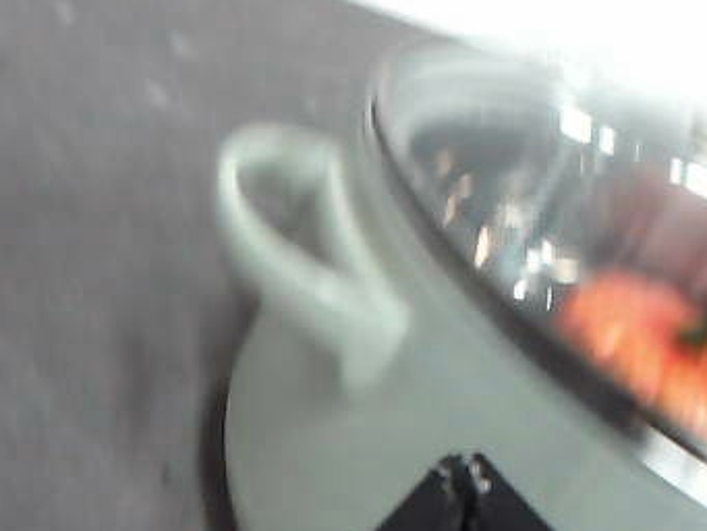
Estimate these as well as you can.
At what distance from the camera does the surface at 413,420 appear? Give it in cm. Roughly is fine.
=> about 22cm
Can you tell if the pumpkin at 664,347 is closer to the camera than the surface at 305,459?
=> no
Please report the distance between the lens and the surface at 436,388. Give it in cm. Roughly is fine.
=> about 22cm
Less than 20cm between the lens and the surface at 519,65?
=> no
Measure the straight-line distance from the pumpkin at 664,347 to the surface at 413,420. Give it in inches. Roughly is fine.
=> about 4in
